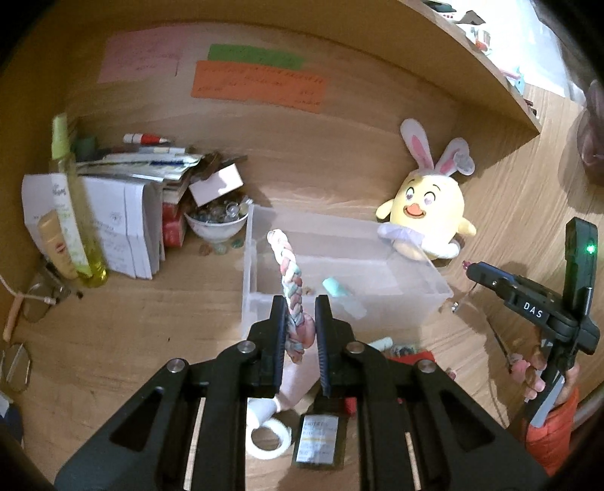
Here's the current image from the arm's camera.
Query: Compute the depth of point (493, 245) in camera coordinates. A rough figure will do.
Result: Somewhere near 0.33 m.
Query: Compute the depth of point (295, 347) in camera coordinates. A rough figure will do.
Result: Somewhere near 0.11 m.
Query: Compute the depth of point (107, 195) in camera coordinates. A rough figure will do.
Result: Somewhere near 0.18 m.
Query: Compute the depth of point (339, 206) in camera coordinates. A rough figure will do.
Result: Somewhere near 0.47 m.
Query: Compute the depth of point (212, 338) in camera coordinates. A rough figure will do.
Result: Somewhere near 0.22 m.
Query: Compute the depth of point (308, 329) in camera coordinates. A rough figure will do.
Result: Somewhere near 0.11 m.
